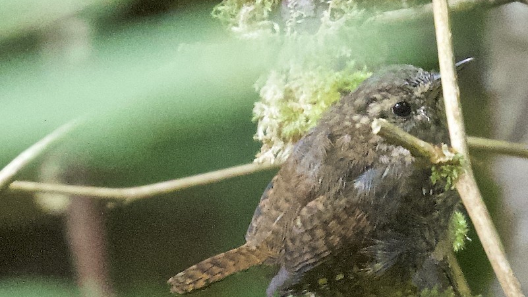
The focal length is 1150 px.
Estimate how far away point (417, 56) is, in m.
0.276
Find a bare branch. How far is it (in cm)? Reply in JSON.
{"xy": [141, 191], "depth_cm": 28.7}
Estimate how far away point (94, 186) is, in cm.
28.8
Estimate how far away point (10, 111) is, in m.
0.201
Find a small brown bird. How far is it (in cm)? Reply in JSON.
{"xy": [349, 196], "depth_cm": 25.2}
